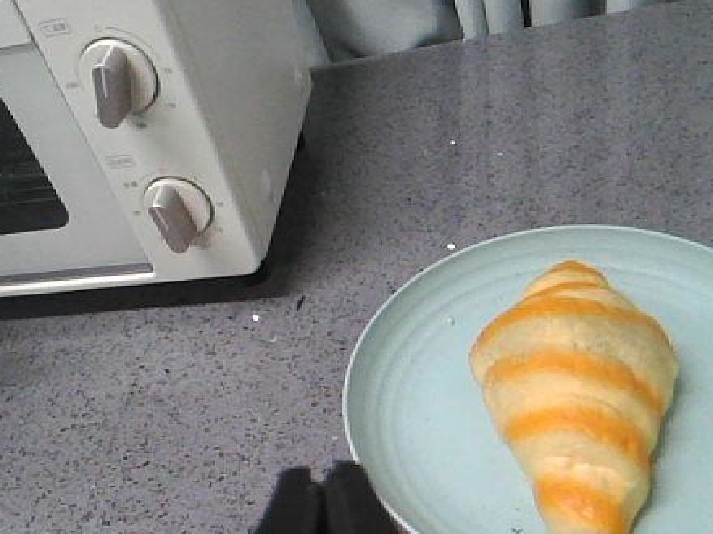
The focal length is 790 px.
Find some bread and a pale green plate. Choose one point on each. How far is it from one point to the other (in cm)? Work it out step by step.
Bread: pixel (581, 399), depth ≈ 30.8 cm
Pale green plate: pixel (429, 423), depth ≈ 36.6 cm
Offset across the image ≈ 5.5 cm
Depth offset = 36.6 - 30.8 = 5.8 cm
Straight-line distance = √(offset across the image² + depth offset²) = √(5.5² + 5.8²) = 8.0 cm
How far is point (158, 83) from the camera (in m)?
0.366
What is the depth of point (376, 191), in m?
0.518
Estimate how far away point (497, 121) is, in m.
0.543
